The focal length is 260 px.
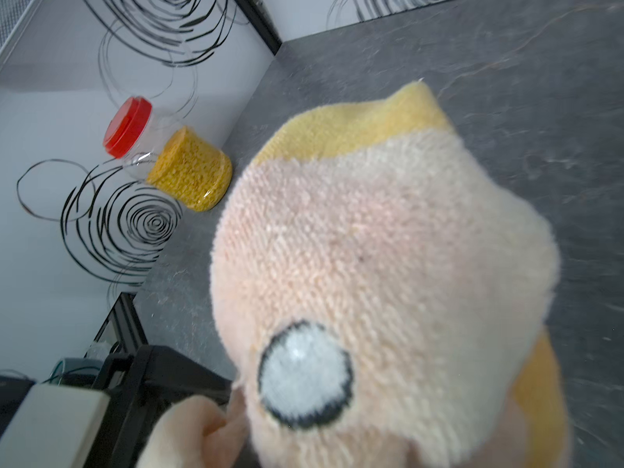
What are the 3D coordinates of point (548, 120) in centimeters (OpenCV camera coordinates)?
(22.8, -10.2, 25.8)

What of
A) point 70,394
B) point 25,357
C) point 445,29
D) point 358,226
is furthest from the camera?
point 25,357

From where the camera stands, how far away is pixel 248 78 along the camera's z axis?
69.4cm

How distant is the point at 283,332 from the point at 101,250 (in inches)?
28.12

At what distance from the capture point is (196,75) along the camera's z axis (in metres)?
0.614

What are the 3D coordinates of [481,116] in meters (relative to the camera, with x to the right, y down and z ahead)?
(0.188, -0.123, 0.297)

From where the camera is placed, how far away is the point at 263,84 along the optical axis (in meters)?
0.639

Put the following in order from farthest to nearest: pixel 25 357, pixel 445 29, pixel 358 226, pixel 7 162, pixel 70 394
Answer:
1. pixel 25 357
2. pixel 7 162
3. pixel 445 29
4. pixel 70 394
5. pixel 358 226

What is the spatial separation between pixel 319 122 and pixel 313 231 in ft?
0.119

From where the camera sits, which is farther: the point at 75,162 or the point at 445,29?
the point at 75,162

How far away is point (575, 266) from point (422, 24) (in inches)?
14.90

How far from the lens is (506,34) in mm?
318

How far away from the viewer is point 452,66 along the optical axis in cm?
34.4

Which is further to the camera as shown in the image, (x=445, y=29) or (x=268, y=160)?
(x=445, y=29)

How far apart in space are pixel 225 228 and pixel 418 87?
0.236 feet

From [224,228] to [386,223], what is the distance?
4.4cm

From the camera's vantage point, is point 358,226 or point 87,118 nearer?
point 358,226

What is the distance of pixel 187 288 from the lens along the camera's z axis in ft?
1.636

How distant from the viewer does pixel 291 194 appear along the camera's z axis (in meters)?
0.070

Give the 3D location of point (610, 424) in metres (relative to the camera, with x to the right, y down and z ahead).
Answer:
(0.191, 0.113, 0.174)

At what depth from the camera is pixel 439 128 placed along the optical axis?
0.071 metres

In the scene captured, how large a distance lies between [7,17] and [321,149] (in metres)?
0.613

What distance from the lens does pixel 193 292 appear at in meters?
0.481
